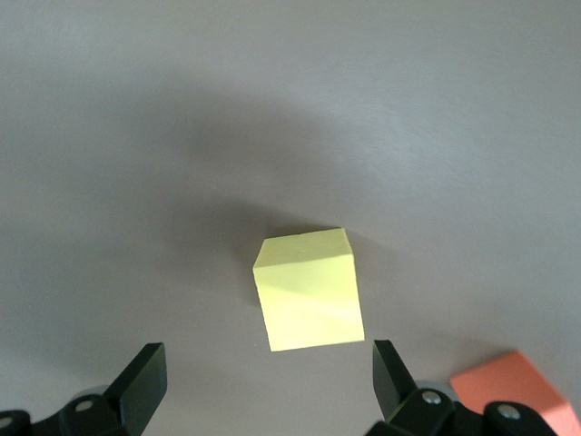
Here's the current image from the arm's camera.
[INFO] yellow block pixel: column 310, row 290
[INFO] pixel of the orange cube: column 505, row 386
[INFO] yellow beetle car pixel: Can't see any yellow beetle car
